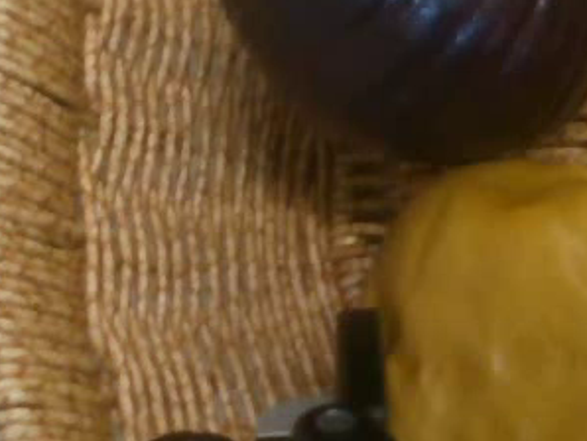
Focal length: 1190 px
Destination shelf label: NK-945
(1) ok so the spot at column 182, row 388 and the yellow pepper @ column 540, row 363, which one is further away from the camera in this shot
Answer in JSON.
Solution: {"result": "spot at column 182, row 388"}
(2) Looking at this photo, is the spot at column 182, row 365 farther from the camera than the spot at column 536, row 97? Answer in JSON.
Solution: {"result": true}
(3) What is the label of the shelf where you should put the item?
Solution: The shelf label is NK-945.
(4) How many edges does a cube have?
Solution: Twelve edges
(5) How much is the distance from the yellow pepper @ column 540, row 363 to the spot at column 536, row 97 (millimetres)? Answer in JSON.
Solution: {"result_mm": 43}
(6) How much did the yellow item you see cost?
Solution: I can't tell its price.
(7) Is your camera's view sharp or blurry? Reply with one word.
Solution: Blurry
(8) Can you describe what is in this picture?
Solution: A shiny dark purple rounded object and a yellow rounded one sit on a tan woven surface, with part of a dark gripper at the bottom edge.
